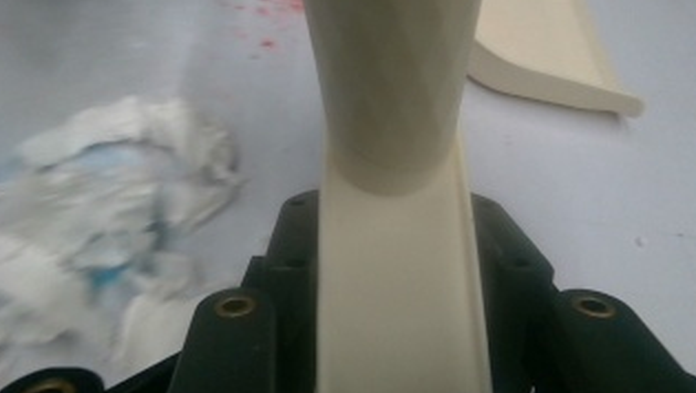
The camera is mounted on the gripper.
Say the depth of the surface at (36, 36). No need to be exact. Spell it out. One hundred sixty-three millimetres
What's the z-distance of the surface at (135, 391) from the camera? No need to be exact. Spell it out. Sixty-five millimetres
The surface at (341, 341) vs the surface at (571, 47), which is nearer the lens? The surface at (341, 341)
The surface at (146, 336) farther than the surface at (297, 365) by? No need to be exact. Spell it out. Forty-five millimetres
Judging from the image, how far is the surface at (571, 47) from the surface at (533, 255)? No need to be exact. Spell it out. Two hundred five millimetres
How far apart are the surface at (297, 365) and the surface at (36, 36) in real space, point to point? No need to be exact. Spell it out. One hundred fifty-three millimetres
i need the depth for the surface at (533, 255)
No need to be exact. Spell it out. Eighty-four millimetres
